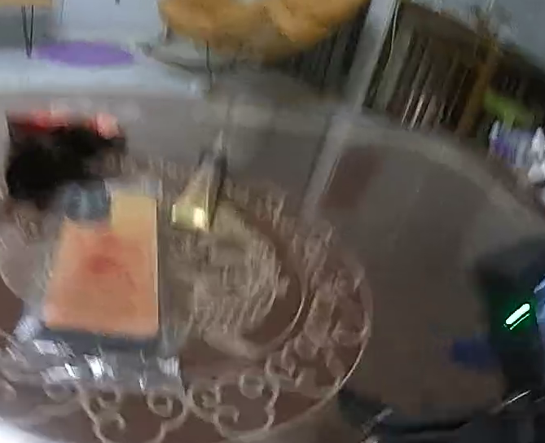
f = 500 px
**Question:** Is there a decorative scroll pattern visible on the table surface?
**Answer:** Yes, a decorative scroll pattern is visible on the table surface.

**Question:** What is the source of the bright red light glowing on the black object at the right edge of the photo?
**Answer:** The light glowing on the black object at the right edge is green, not red.

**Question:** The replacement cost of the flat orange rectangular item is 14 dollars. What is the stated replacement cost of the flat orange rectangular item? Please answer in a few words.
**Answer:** 14 dollars

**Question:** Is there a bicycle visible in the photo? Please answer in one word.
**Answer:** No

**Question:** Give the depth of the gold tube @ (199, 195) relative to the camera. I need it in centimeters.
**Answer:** 43.9cm

